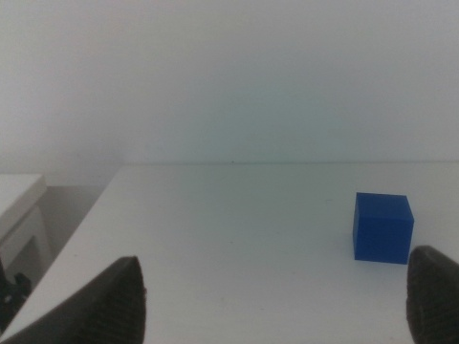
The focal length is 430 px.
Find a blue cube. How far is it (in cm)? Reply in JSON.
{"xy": [383, 223], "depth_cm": 40.8}
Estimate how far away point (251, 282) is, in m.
0.405
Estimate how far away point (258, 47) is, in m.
0.578
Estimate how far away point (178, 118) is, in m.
0.619
